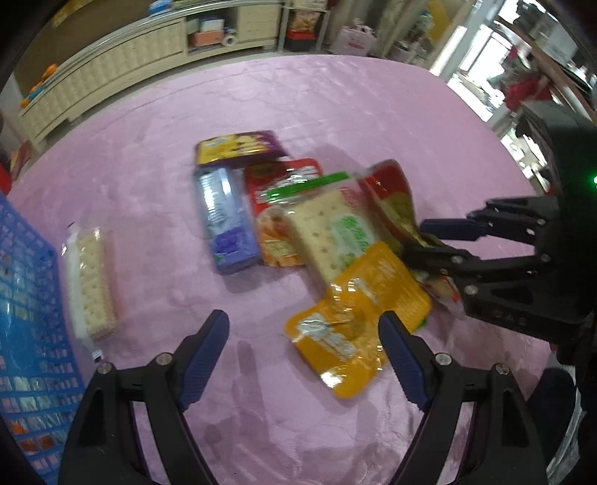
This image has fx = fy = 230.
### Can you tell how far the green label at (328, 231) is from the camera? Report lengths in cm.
14.9 centimetres.

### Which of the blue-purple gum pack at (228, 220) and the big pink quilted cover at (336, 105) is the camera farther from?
The big pink quilted cover.

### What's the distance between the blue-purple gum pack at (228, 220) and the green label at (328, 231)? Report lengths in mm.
65 millimetres.

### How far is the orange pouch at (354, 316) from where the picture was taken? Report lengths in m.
0.132 metres.

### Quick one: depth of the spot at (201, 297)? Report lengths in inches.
5.3 inches.

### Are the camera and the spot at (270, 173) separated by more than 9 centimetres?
Yes.

